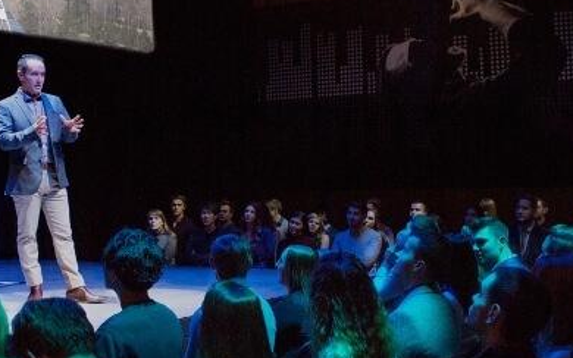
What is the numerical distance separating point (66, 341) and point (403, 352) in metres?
1.66

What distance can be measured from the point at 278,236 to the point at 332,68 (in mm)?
2601

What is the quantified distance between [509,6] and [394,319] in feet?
25.5

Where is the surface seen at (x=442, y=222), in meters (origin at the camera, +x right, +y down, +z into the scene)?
(1.62, 0.45, 10.35)

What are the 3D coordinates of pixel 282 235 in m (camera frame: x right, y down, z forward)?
(-0.04, 0.55, 9.39)

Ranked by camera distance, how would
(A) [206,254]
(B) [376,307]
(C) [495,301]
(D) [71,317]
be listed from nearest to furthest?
(D) [71,317]
(C) [495,301]
(B) [376,307]
(A) [206,254]

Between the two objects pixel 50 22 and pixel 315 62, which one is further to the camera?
pixel 315 62

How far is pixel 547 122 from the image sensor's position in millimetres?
10210

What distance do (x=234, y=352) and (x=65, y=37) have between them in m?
5.53

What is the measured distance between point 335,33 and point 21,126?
20.7ft

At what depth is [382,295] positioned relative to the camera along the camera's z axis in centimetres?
422

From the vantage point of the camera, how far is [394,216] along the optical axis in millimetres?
10729

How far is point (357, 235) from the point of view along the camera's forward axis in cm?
779

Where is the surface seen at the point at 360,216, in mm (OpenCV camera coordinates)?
(595, 304, 7951)

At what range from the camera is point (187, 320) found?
202 inches

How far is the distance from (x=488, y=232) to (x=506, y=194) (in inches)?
163

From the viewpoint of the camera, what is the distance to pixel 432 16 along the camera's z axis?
28.6 ft

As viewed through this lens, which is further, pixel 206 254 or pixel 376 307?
pixel 206 254

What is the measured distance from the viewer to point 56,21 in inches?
291

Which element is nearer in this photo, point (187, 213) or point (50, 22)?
point (50, 22)

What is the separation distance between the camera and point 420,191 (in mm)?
10685

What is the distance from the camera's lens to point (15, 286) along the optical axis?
23.5 feet

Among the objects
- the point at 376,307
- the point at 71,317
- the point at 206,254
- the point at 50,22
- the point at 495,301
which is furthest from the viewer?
the point at 206,254
